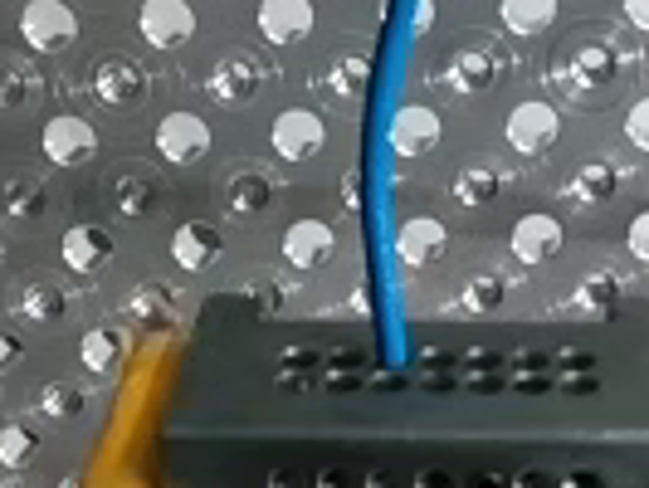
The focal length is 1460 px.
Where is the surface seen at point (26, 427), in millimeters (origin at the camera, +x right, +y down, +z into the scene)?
(-57, 35, 287)

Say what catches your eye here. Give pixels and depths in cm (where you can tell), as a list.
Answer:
- blue cable (397, 41)
- dark grey connector (426, 407): 12.3 cm

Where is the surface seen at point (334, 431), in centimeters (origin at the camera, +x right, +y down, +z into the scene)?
(0.1, 1.5, 12.1)

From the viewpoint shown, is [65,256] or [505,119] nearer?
[505,119]

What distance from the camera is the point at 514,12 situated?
242 millimetres

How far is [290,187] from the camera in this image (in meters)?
0.26

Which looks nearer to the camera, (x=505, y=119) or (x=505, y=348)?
(x=505, y=348)

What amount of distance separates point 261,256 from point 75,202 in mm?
34

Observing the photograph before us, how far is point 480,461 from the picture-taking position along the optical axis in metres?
0.12

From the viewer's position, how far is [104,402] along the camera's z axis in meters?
0.28

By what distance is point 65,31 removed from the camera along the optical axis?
25.6 cm

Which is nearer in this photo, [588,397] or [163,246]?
[588,397]

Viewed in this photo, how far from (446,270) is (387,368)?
0.13 m

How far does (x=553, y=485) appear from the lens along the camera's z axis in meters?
0.12

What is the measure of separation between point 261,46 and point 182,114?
1.9 cm

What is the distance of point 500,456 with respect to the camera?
0.391 feet

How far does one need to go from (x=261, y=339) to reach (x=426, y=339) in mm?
15

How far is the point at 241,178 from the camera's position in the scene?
0.855 feet
